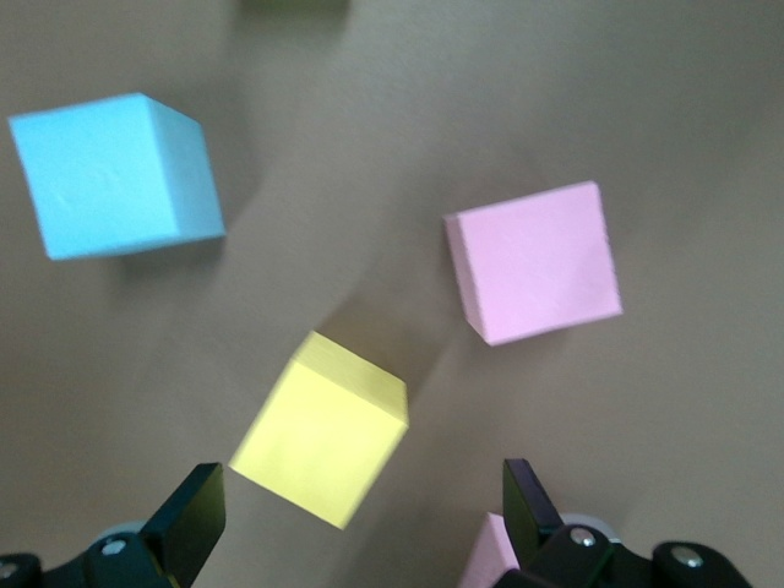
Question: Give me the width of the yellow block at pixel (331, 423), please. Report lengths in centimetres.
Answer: about 6.0 centimetres

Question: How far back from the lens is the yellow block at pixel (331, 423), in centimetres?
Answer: about 21.2 centimetres

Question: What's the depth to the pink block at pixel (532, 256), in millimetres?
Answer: about 208 millimetres

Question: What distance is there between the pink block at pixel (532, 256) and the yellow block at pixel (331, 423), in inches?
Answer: about 4.6 inches

